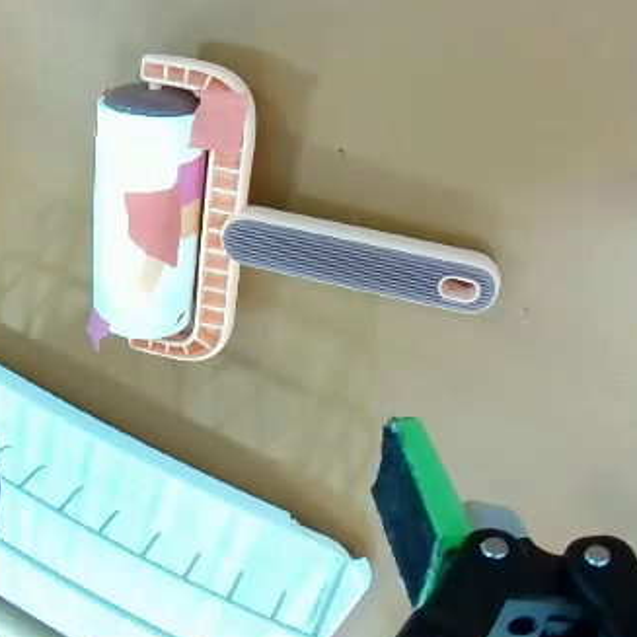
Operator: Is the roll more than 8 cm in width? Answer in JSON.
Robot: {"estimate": false}
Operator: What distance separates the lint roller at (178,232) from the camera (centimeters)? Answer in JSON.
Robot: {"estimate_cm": 28.4}
